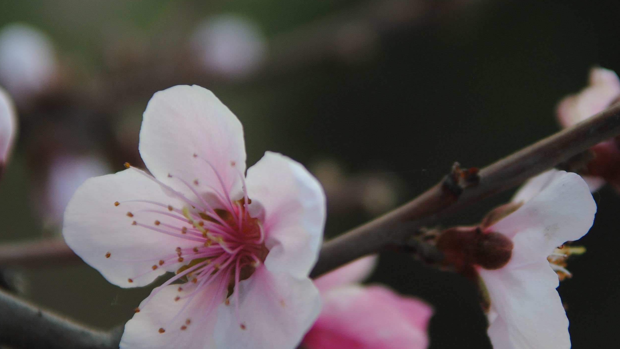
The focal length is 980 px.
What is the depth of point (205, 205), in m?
0.11
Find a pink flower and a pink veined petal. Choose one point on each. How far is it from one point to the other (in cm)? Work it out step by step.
Pink flower: at (201, 245), depth ≈ 10.9 cm
Pink veined petal: at (287, 212), depth ≈ 9.7 cm
Difference across the image ≈ 1.1 cm
Depth difference = 10.9 − 9.7 = 1.2 cm
Total distance = √(difference across the image² + depth difference²) = √(1.1² + 1.2²) = 1.6 cm
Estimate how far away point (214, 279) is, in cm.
10.6
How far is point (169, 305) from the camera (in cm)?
10.1
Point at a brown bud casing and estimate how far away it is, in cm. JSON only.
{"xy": [474, 249], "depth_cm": 10.2}
